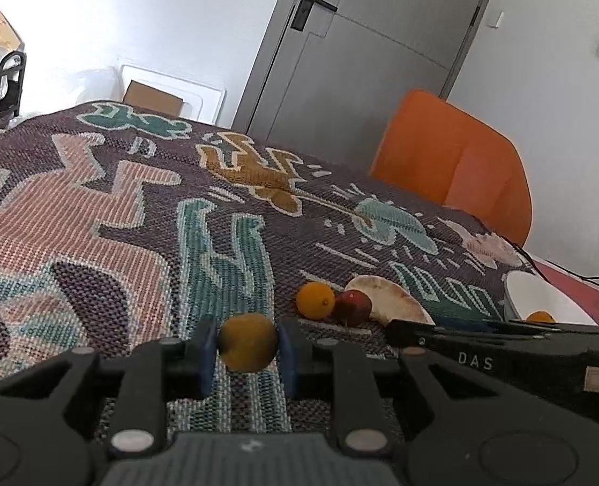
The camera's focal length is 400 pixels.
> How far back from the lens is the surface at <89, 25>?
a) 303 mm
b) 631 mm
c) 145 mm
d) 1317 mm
d) 1317 mm
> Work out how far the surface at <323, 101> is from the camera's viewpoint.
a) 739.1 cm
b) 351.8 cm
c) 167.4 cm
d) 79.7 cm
c) 167.4 cm
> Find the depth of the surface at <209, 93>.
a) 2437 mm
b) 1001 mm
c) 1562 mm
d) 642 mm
c) 1562 mm
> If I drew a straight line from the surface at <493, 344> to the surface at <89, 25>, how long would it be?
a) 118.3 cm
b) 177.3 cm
b) 177.3 cm
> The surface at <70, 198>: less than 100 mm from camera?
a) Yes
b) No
b) No
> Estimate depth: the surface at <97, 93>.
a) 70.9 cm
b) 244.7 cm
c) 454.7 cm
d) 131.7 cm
d) 131.7 cm
